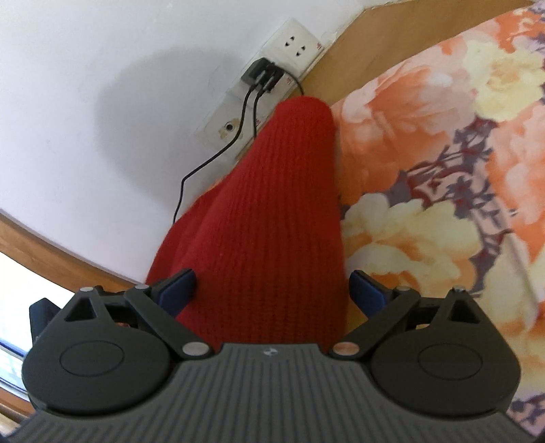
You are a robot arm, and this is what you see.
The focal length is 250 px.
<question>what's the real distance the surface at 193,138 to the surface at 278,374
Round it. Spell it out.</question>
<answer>forty-one centimetres</answer>
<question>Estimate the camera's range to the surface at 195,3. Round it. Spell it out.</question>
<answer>twenty-nine centimetres</answer>
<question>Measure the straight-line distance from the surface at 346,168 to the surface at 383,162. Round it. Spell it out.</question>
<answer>four centimetres</answer>
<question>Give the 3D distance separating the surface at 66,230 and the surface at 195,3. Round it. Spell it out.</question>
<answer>forty-seven centimetres</answer>
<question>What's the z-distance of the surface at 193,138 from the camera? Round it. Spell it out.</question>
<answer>forty centimetres</answer>
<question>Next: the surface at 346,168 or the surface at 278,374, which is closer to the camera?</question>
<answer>the surface at 278,374</answer>
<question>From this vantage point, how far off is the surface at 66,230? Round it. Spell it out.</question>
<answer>thirty-seven centimetres</answer>
